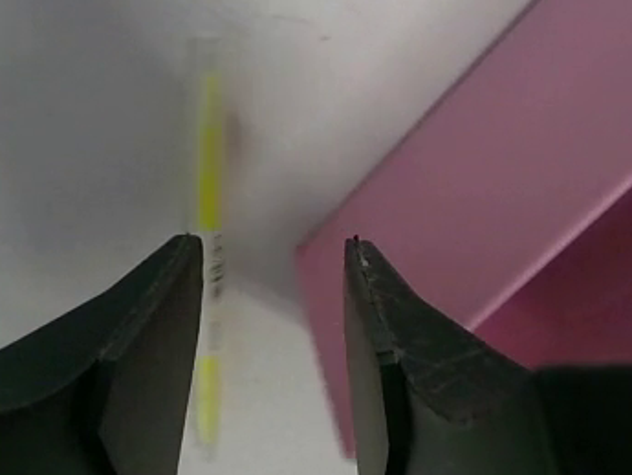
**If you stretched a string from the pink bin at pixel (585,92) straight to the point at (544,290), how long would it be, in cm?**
Looks like 9.1 cm.

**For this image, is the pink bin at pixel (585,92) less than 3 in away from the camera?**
no

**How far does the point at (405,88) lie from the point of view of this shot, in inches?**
Around 7.9 in.

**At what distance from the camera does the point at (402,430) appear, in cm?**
It's roughly 7.1 cm from the lens.

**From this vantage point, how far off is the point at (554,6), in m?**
Depth: 0.186 m.

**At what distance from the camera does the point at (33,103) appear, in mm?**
Depth: 181 mm.

